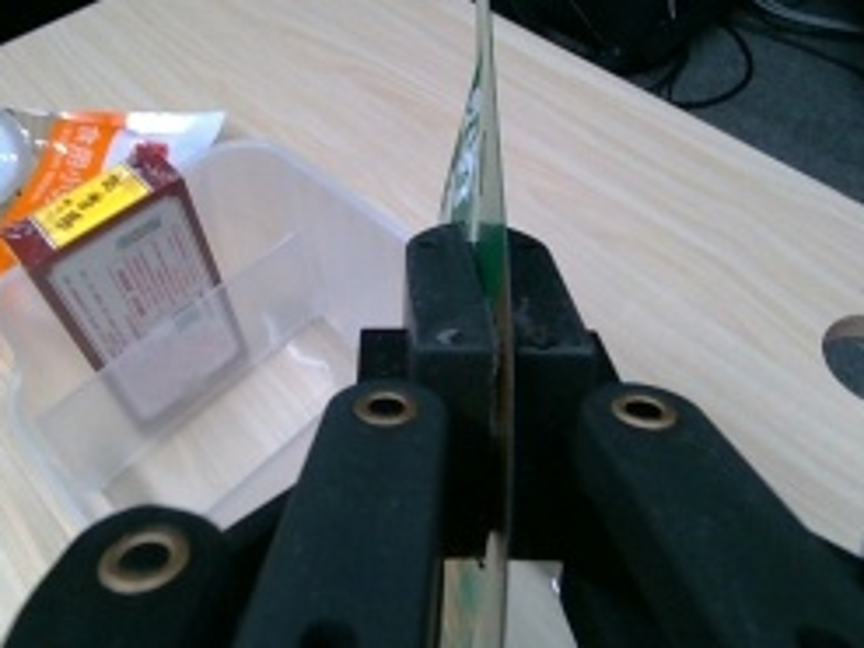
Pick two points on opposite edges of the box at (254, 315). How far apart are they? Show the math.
True size ≈ 15.9 cm
Edge pixels: (31, 450), (397, 229)
Size in the image = √((397 − 31)² + (450 − 229)²) = 428 px
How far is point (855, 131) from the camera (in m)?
1.459
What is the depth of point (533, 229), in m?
0.403
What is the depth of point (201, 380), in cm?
33.3
